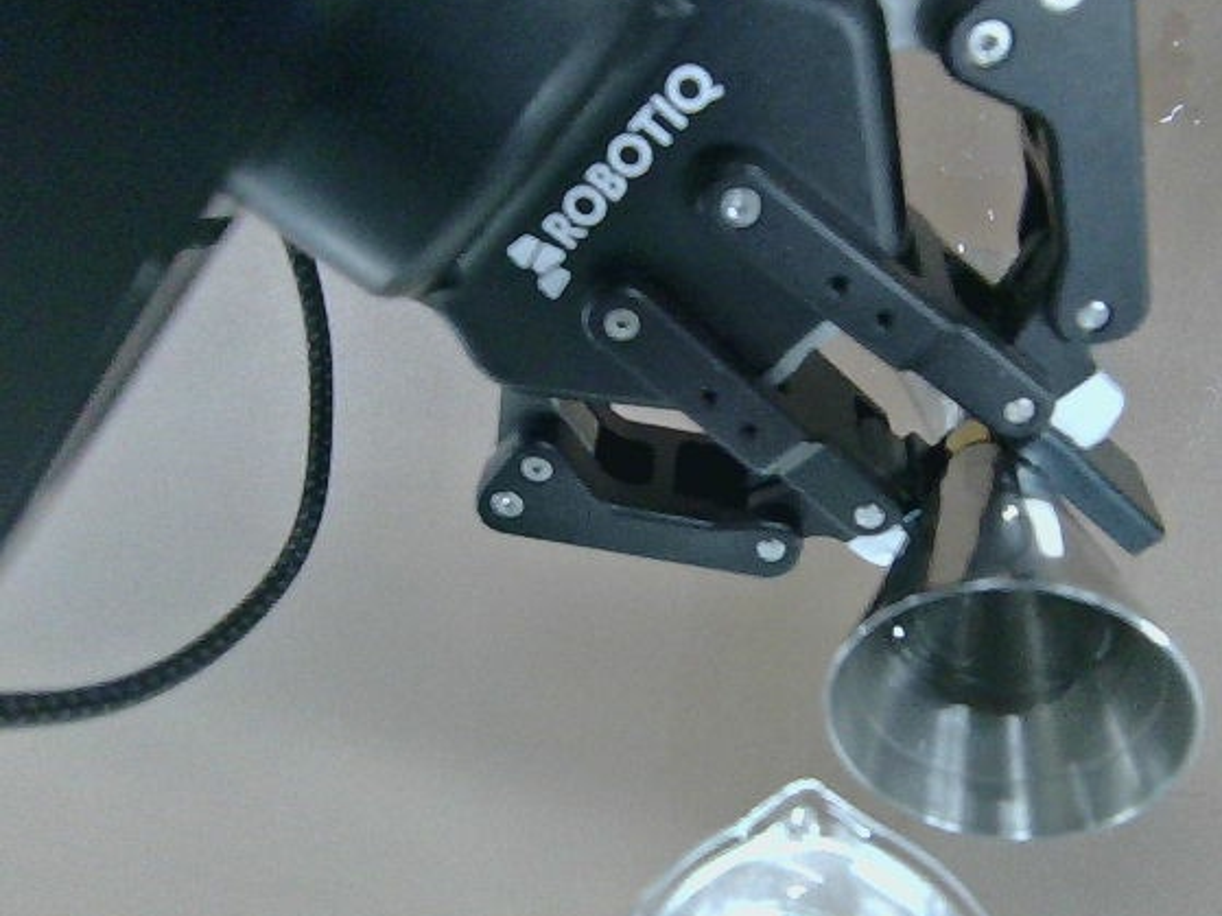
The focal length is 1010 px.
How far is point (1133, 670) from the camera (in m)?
0.144
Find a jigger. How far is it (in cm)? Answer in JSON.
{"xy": [1017, 689], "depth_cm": 15.8}
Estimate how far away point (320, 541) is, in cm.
50.5
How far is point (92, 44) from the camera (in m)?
0.085
